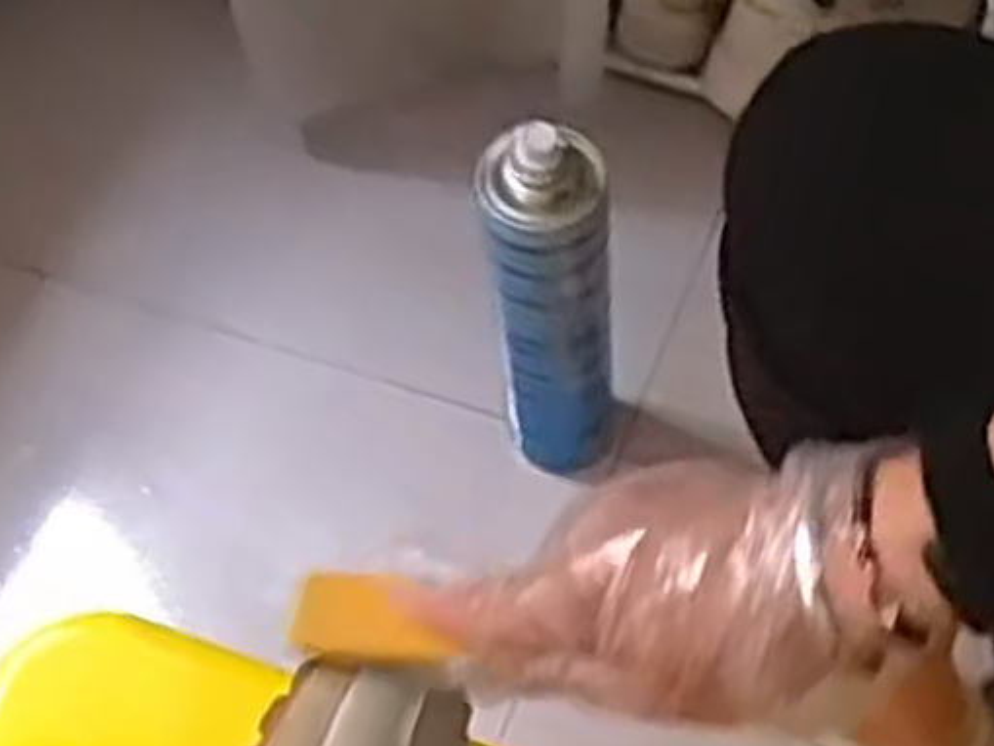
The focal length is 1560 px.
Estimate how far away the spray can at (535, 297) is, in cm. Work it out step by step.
Edge pixels: (538, 118), (556, 475)
True size ≈ 18.8 cm
Size in the image = √((556 − 538)² + (475 − 118)²) = 357 px
Depth = focal length × true size / size in the image = 1560 × 18.8 / 357 = 82.2 cm
